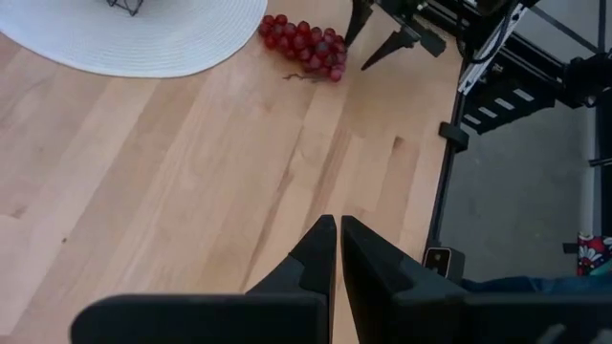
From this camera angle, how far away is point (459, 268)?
1.300ft

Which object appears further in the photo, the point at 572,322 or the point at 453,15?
the point at 453,15

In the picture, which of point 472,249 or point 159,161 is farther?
point 472,249

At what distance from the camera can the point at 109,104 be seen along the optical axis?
1.178ft

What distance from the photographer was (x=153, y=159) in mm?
360

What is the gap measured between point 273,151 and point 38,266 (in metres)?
0.273

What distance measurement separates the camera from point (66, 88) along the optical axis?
13.71 inches

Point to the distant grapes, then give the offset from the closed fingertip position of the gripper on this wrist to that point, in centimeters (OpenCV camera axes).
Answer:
[305,43], offset (-1.4, -20.4, 32.4)

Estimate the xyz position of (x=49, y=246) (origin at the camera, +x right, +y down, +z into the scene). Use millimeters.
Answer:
(-263, 72, 310)

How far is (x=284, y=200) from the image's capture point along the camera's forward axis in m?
0.399

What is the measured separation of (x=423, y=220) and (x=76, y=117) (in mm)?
466

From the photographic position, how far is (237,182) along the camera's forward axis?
0.385 m

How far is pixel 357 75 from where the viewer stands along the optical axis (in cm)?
48.1

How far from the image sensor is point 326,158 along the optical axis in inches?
17.01

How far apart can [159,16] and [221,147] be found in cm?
19.2

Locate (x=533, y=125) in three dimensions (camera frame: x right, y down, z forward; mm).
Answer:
(1327, -292, 1810)

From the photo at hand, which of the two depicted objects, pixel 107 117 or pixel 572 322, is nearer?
pixel 572 322
